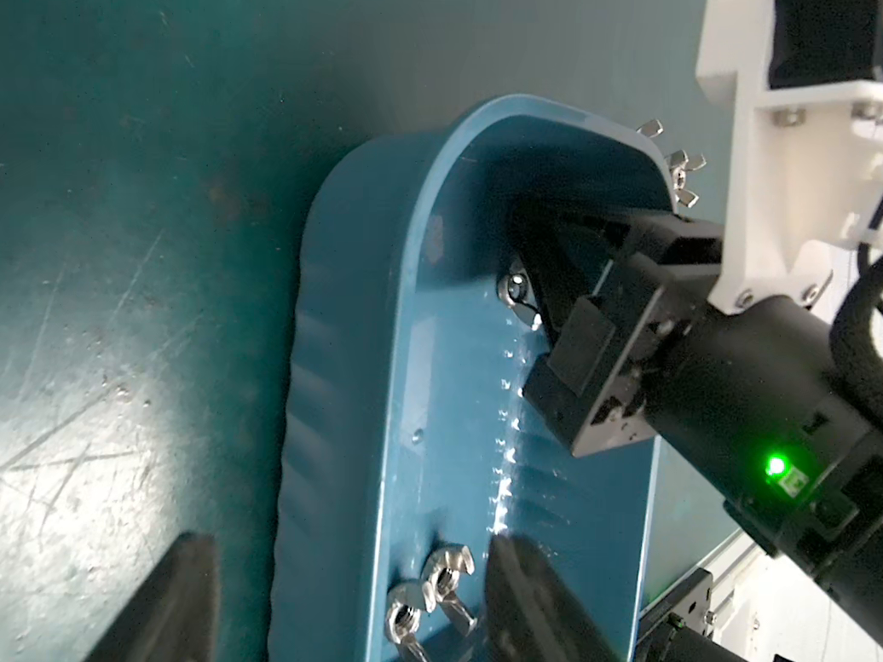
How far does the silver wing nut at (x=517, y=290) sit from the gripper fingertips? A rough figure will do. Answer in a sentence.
From the end effector fingertips to the silver wing nut at (x=517, y=290) it is 185 millimetres.
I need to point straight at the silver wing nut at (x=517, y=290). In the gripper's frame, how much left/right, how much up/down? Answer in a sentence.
Aligning the claw with the silver wing nut at (x=517, y=290) in gripper coordinates takes 73 millimetres right and 46 millimetres down.
